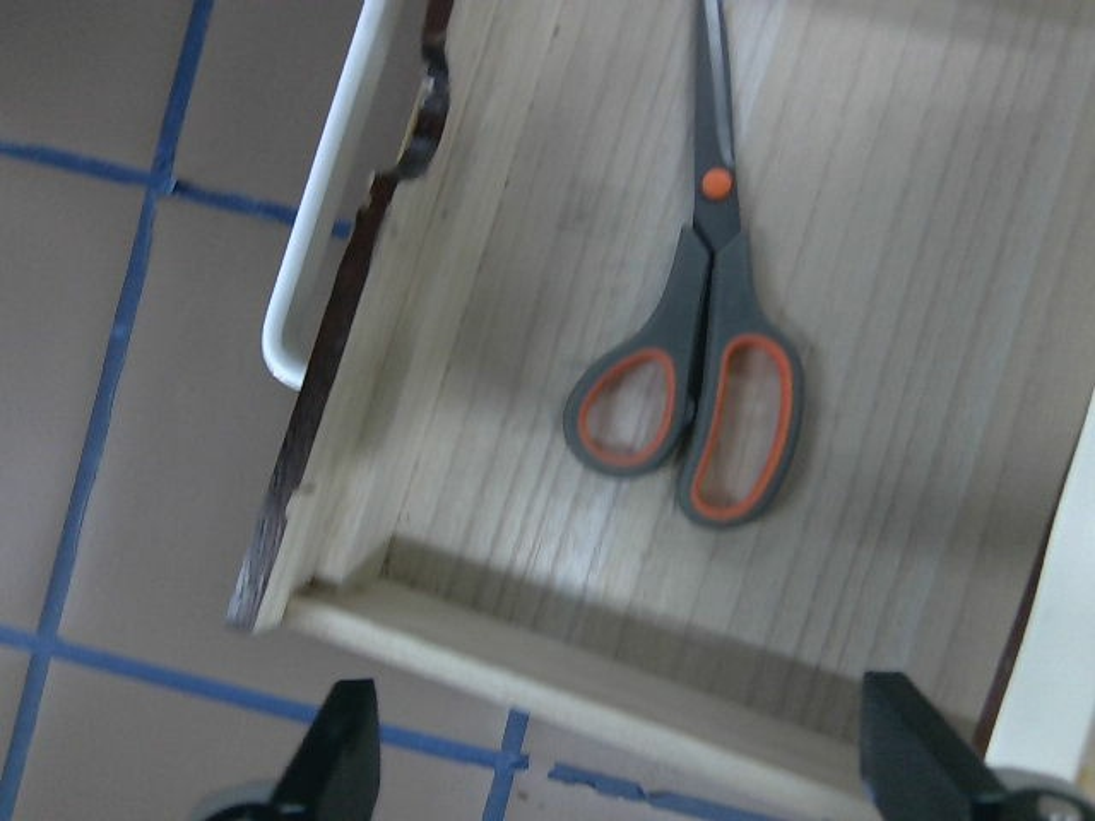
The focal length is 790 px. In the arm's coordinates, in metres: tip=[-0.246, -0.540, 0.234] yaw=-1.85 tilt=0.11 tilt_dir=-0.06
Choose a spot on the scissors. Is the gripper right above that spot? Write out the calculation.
Scissors: at (709, 320)
Where the gripper would land: (594, 563)
Error right in the image ≈ 0.043 m
Error up in the image ≈ 0.092 m
Image right, in the arm's axes = (cos(yaw), sin(yaw)) = (cos(-1.85), sin(-1.85)) = (-0.276, -0.961)
Image up, in the arm's axes = (-sin(yaw), cos(yaw)) = (0.961, -0.276)
Move = error right × image right + error up × image up = 0.043 × (-0.276, -0.961) + 0.092 × (0.961, -0.276) = (0.077, -0.067) m
Target = tip + move = (-0.246, -0.540) + (0.077, -0.067) = (-0.169, -0.607) m
Distance to move = √(0.077² + (-0.067)²) = 0.102 m
Lined up (within 0.02 m)? 0.102 ≥ 0.02, so no
